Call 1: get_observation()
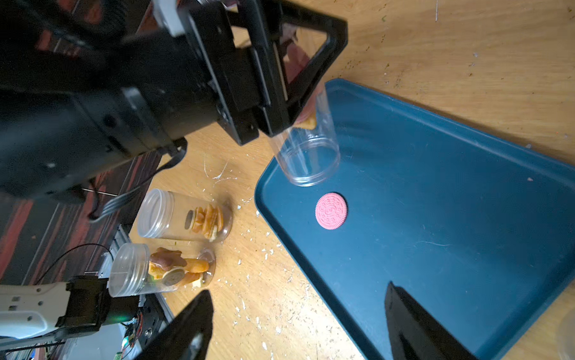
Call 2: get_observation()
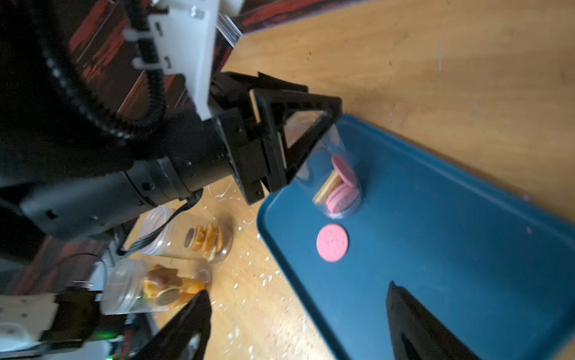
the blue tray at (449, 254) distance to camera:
7.8 inches
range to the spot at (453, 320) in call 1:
6.8 inches
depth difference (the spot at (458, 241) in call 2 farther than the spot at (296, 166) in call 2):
1.5 inches
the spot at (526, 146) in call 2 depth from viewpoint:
7.7 inches
